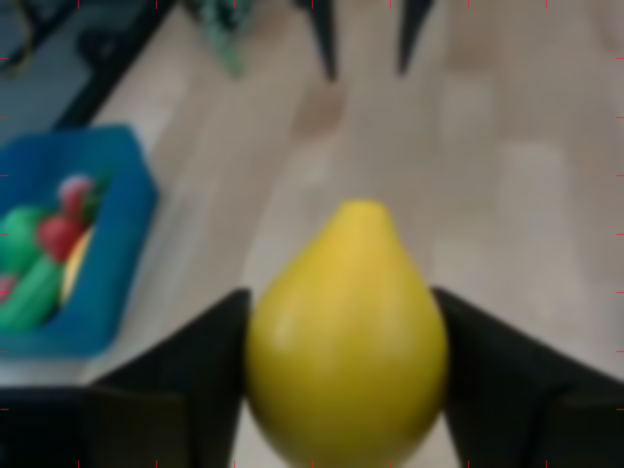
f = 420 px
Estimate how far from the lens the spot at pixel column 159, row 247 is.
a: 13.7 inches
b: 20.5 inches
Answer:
a
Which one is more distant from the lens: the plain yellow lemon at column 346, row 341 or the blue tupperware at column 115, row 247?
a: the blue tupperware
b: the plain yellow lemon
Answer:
a
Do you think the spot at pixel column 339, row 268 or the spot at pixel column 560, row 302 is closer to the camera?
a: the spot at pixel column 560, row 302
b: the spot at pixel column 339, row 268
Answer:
b
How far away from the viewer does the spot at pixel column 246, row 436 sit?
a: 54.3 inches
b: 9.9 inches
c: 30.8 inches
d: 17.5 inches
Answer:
b
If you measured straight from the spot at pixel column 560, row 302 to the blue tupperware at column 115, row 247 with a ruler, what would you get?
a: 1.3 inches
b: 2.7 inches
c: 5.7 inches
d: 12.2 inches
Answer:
d
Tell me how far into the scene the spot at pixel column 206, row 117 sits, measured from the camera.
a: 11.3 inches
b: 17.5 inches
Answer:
b
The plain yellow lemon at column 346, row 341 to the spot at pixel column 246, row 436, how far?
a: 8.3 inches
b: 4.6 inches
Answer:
a
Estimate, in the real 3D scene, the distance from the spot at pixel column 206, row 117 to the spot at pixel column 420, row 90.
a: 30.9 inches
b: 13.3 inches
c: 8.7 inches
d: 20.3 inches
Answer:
c
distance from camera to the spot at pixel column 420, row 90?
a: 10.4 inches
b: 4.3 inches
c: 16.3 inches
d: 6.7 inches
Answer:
c
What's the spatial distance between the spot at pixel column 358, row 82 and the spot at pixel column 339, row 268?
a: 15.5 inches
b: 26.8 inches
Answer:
a
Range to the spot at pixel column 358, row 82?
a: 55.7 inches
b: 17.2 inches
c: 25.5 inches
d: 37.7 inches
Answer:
b
